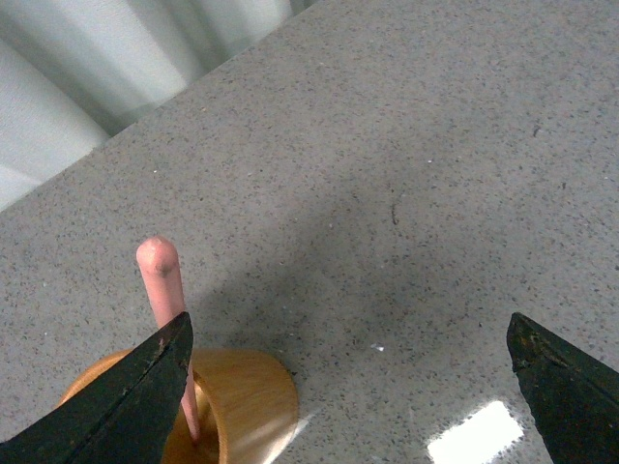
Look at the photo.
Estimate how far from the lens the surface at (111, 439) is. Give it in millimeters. 67 mm
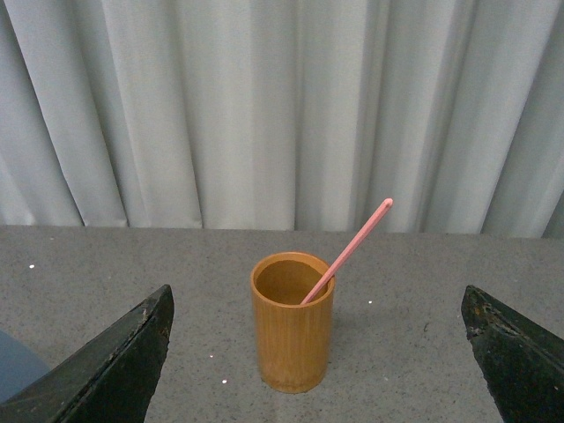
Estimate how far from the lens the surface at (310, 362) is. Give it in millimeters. 354 mm
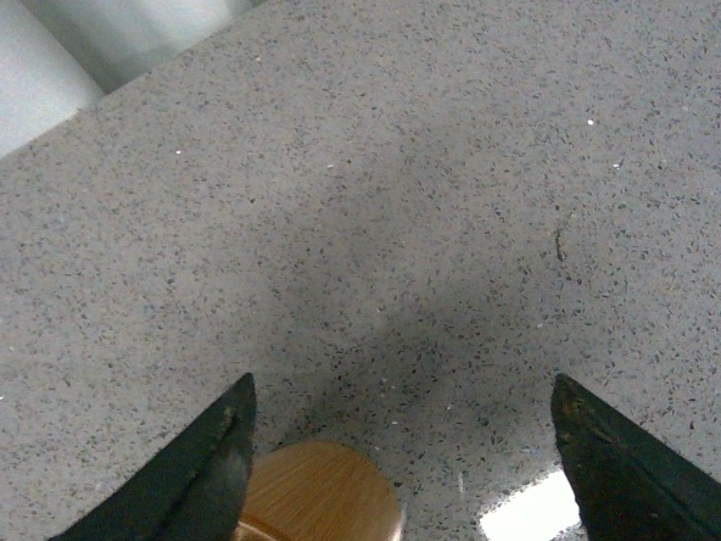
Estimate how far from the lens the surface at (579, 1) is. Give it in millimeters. 273 mm
